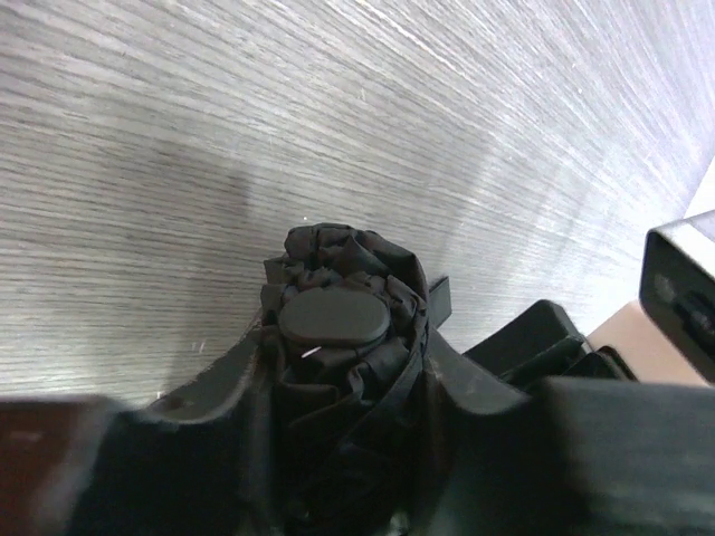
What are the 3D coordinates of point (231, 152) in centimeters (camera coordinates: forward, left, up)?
(14.3, 4.1, 3.9)

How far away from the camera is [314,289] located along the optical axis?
10.5 centimetres

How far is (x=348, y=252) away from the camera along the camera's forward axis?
0.11m

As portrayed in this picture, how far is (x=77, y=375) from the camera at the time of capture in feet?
0.45

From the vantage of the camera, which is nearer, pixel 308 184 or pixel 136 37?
pixel 136 37

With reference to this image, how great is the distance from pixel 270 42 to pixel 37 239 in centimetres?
8.9

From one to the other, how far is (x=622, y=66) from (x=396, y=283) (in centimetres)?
29.5

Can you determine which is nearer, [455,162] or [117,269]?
[117,269]

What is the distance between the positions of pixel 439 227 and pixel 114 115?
0.518ft

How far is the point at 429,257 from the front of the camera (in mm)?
234

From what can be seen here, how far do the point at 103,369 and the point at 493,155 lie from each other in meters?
0.21

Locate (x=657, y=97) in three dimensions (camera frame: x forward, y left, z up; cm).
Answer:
(35.7, -24.6, 14.2)

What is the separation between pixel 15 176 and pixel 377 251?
93 millimetres

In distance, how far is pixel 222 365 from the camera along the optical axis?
98 mm

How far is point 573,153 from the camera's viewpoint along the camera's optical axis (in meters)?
0.30

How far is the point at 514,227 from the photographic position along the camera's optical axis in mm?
282

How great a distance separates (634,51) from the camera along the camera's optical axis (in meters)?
0.30

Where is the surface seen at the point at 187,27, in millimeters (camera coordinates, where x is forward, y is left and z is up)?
(121, 48, 68)

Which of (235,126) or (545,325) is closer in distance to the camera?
(235,126)

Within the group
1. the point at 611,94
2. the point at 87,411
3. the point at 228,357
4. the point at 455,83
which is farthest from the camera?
the point at 611,94

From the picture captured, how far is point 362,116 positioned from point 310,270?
8.6 centimetres

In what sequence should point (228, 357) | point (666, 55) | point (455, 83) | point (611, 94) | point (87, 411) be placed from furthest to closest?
point (666, 55) → point (611, 94) → point (455, 83) → point (228, 357) → point (87, 411)

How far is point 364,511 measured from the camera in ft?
0.31
